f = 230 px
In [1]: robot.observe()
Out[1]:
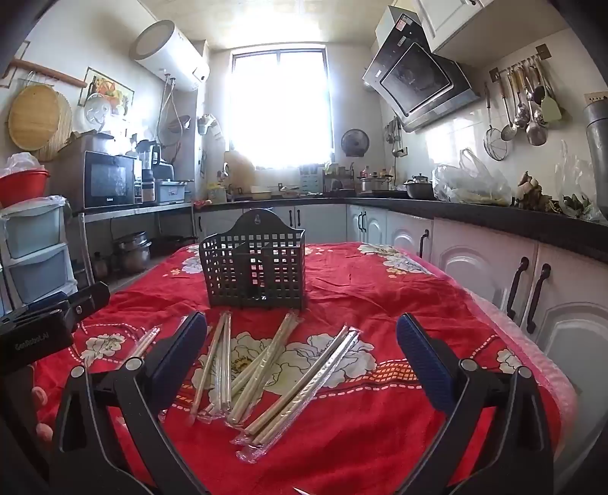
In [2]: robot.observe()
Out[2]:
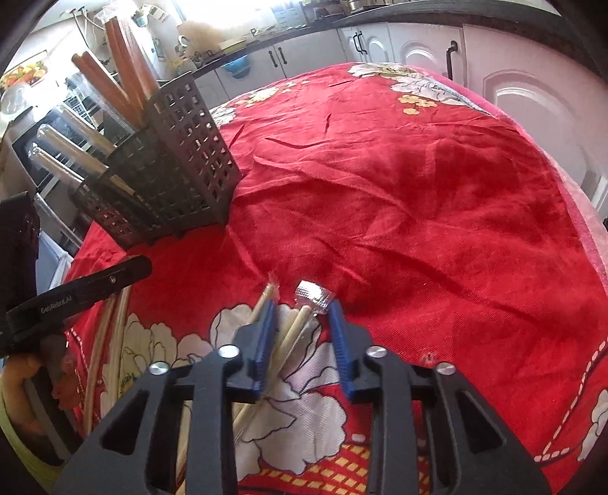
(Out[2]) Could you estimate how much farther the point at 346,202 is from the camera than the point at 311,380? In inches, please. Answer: about 1.9 inches
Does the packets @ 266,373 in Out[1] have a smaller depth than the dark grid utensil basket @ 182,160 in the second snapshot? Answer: no
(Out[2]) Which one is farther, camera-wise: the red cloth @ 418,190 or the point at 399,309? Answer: the red cloth @ 418,190
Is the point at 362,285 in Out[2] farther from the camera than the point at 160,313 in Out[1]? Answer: no
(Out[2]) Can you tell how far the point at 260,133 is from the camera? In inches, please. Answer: about 10.3 inches
